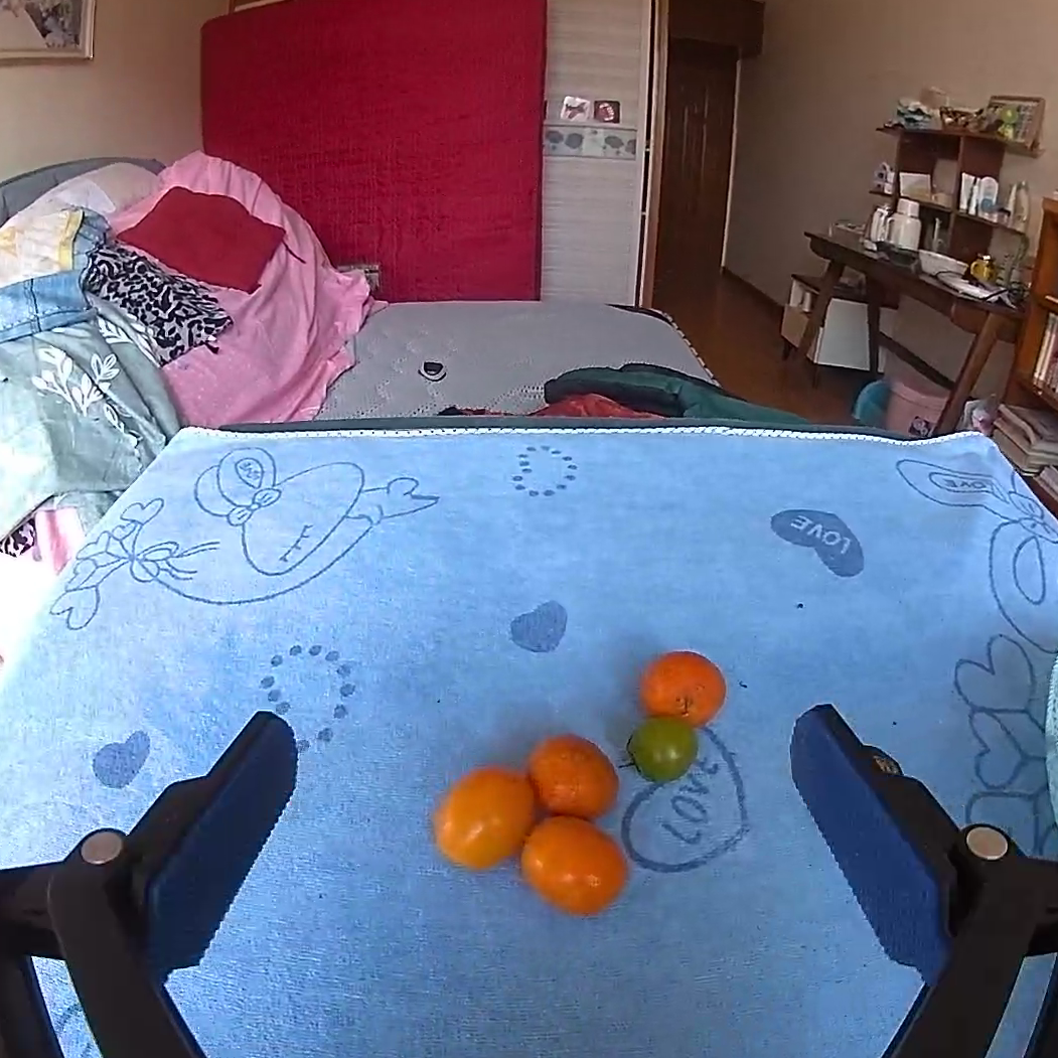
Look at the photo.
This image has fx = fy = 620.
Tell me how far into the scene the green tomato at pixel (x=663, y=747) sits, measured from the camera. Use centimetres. 25.5 centimetres.
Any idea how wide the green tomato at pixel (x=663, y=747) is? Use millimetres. 30 millimetres.
